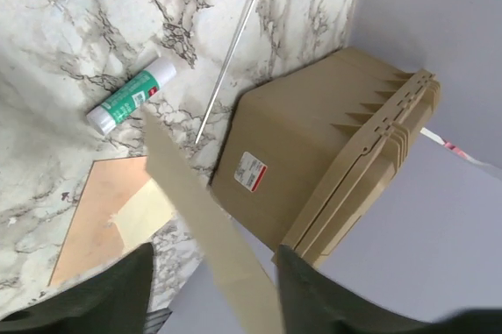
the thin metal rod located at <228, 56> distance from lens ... 377 millimetres
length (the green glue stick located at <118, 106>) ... 82 millimetres
